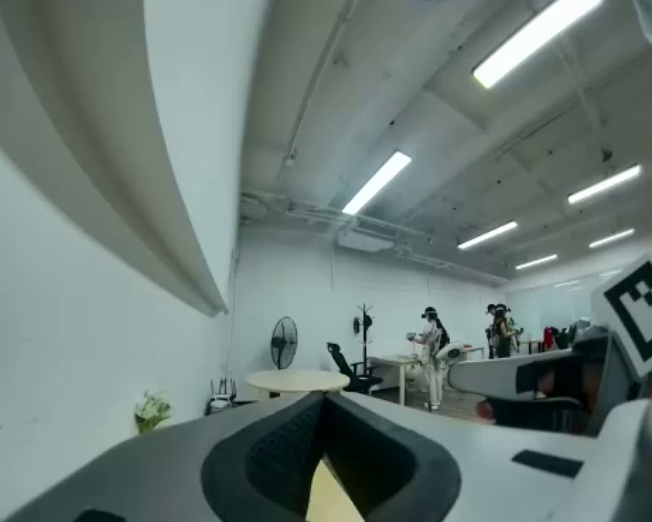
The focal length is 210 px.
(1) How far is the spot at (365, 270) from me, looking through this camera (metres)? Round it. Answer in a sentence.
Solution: It's roughly 4.3 meters from the lens.
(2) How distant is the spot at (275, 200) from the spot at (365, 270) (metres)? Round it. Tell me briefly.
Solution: Close to 2.3 meters.
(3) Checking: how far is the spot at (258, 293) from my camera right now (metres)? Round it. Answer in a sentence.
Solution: I'd estimate 3.4 meters.
